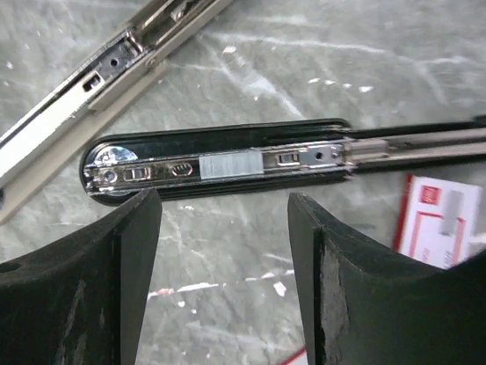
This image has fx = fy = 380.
Input: Is the gap between the fingertips and the red-and-white box at x=440, y=201 smaller than 0.07m?
Output: no
